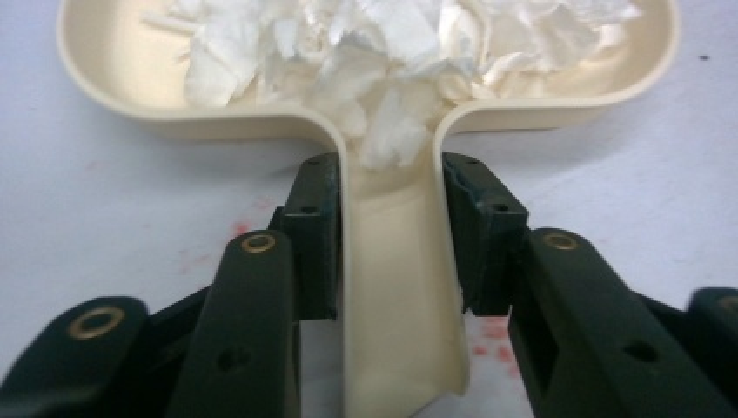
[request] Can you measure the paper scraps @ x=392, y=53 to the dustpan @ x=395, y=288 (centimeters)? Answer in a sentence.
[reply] The direct distance between the paper scraps @ x=392, y=53 and the dustpan @ x=395, y=288 works out to 6.1 cm.
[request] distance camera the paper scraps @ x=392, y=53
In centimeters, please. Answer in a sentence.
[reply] The camera is separated from the paper scraps @ x=392, y=53 by 9.9 cm.
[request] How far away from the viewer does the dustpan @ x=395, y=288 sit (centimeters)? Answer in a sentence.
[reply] The dustpan @ x=395, y=288 lies at roughly 9.2 cm from the camera.
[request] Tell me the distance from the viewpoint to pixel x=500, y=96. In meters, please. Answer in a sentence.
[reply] Pixel x=500, y=96 is at a depth of 0.108 m.
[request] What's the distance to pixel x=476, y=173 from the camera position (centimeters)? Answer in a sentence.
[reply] From where the picture was taken, pixel x=476, y=173 is about 8.5 cm away.
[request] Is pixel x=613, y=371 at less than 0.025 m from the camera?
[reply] Nope
